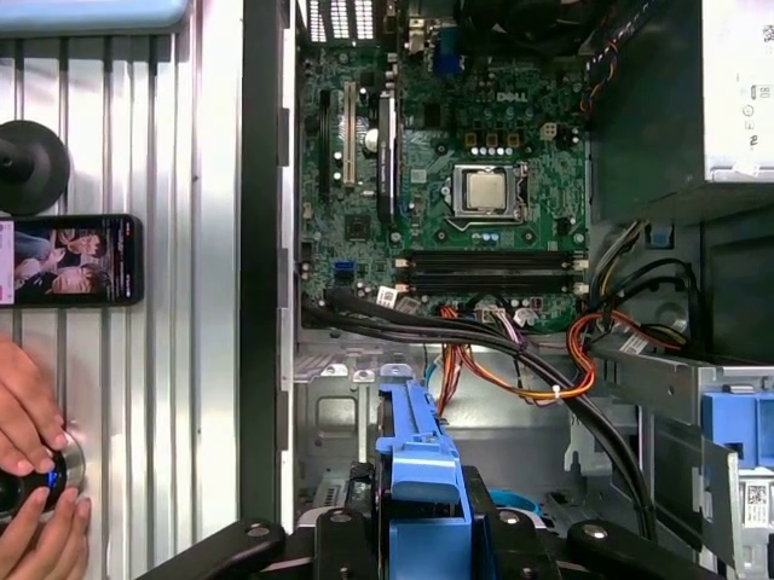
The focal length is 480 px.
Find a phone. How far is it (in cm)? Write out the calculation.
Pixel: (61, 260)
Endpoints: (71, 215), (71, 306)
Size in pixels = 306 - 215 = 91 px
Actual size ~ 7.8 cm
Depth = focal length * actual size / size in pixels = 480 * 7.8 / 91 = 41.1 cm
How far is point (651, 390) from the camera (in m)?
0.310
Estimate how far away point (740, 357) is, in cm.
37.1
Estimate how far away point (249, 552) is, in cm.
9.4
